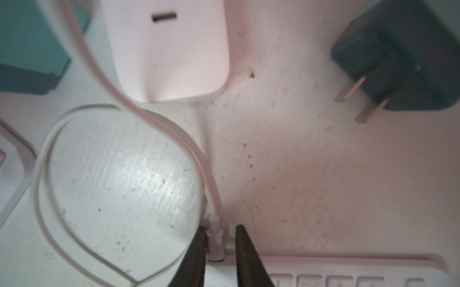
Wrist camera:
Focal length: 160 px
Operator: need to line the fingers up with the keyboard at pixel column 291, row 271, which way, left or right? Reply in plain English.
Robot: Should be right.
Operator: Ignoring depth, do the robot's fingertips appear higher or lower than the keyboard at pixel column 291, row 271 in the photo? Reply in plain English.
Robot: In the photo, the robot's fingertips appear higher than the keyboard at pixel column 291, row 271.
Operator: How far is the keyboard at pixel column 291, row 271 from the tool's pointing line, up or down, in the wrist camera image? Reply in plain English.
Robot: Shift 1.8 cm down to line up.
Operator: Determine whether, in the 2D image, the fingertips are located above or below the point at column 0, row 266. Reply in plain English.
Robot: The fingertips appear above the point at column 0, row 266 in the 2D image.
